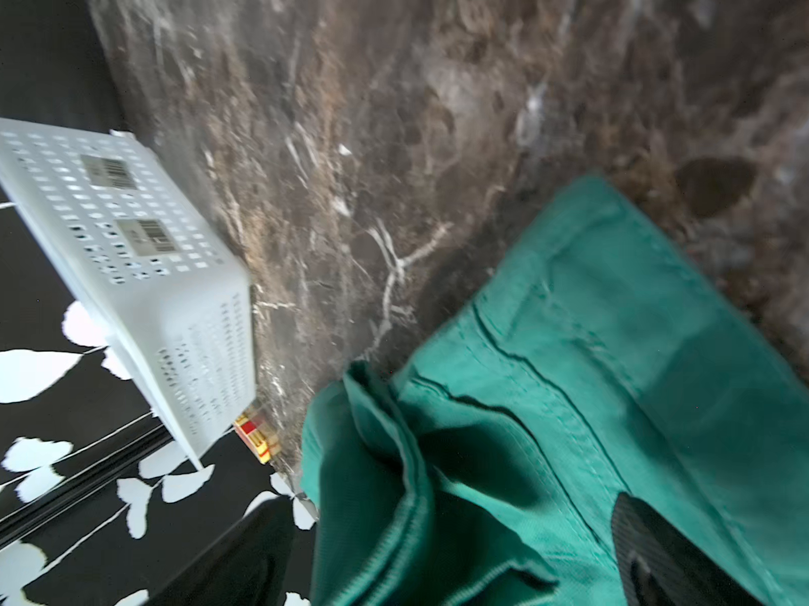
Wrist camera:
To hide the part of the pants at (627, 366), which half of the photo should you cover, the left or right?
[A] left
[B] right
B
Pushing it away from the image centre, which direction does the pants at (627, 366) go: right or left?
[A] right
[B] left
A
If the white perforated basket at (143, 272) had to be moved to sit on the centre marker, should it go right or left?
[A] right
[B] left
A
